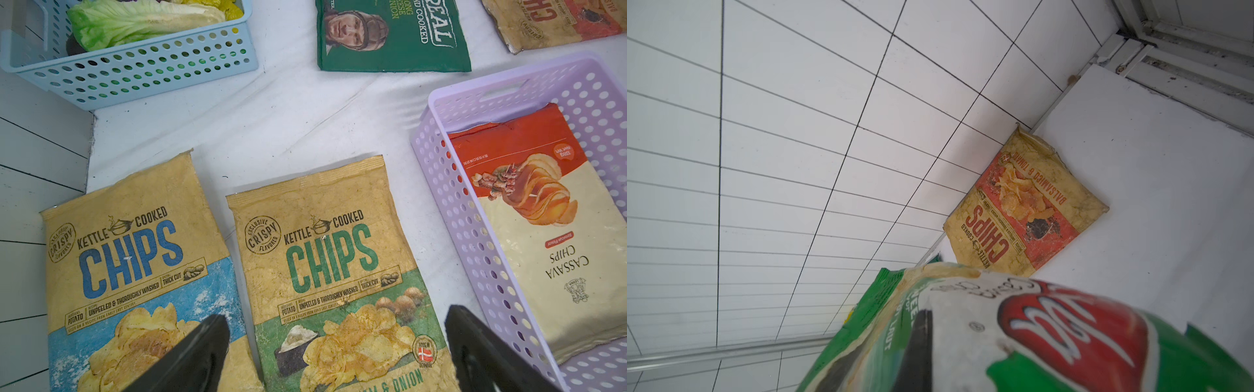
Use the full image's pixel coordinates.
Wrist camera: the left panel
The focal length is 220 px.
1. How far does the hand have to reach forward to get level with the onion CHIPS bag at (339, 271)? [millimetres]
137 mm
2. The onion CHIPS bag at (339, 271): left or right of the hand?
Right
